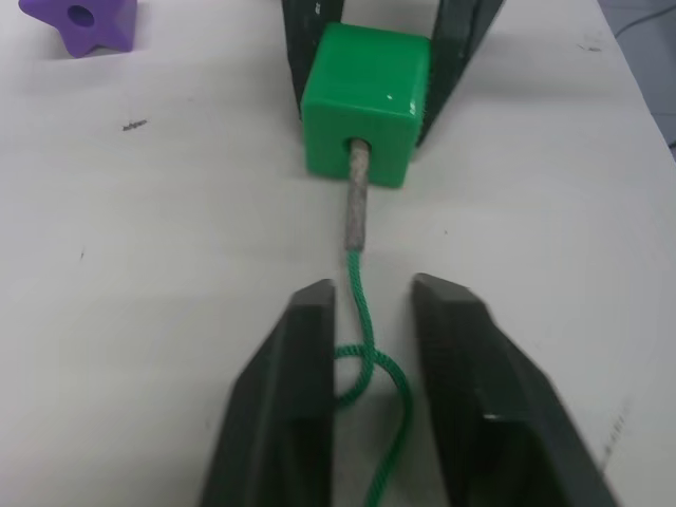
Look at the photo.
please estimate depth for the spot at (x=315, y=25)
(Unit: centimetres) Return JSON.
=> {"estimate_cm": 10.6}
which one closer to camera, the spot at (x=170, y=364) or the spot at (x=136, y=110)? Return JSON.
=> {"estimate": "spot at (x=170, y=364)"}
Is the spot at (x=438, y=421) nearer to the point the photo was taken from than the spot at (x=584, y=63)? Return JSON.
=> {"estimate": true}
